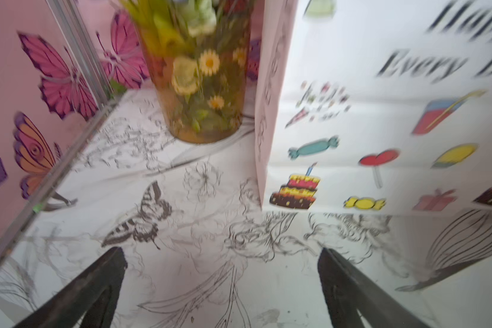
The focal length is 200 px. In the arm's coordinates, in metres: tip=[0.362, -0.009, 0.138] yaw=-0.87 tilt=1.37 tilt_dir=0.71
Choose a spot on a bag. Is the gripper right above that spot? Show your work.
Bag: pixel (388, 115)
Going straight down, the gripper lands at: (230, 327)
Error right in the image ≈ 0.121 m
Error up in the image ≈ 0.083 m
Image right, in the arm's axes = (cos(yaw), sin(yaw)) = (cos(-0.87), sin(-0.87)) = (0.645, -0.764)
Image up, in the arm's axes = (-sin(yaw), cos(yaw)) = (0.764, 0.645)
Move = error right × image right + error up × image up = 0.121 × (0.645, -0.764) + 0.083 × (0.764, 0.645) = (0.141, -0.039) m
New position = tip + move = (0.362, -0.009) + (0.141, -0.039) = (0.503, -0.048) m
Length of the move = √(0.141² + (-0.039)²) = 0.146 m
Lined up (within 0.02 m)? 0.146 ≥ 0.02, so no
